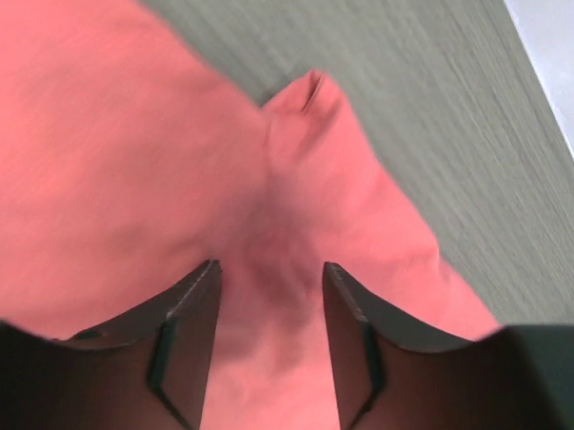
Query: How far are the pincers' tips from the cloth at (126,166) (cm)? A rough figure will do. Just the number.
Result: 7
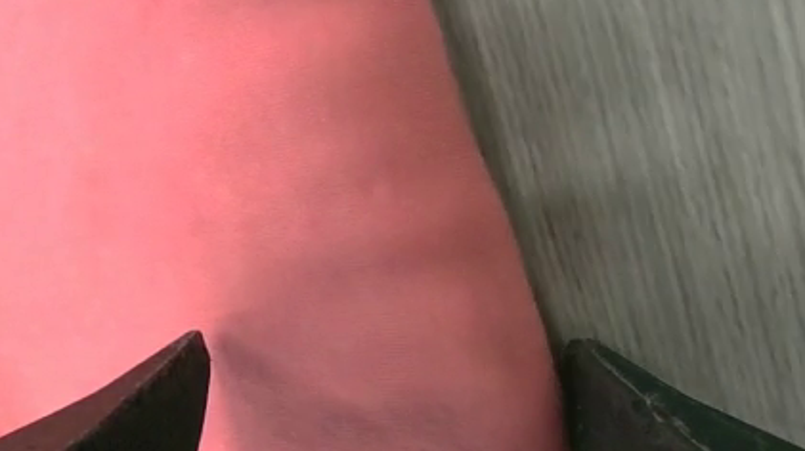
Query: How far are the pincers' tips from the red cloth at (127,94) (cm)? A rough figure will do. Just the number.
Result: 8
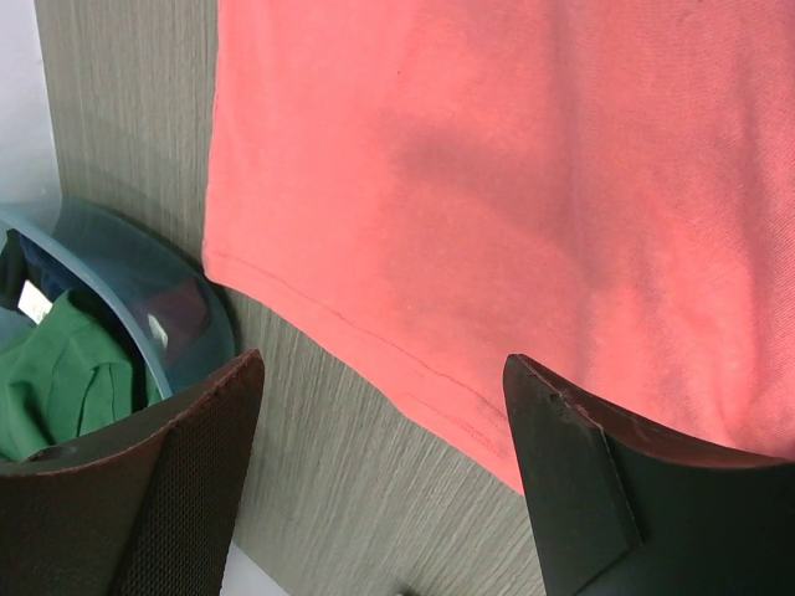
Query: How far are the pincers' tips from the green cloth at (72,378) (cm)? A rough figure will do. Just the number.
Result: 25
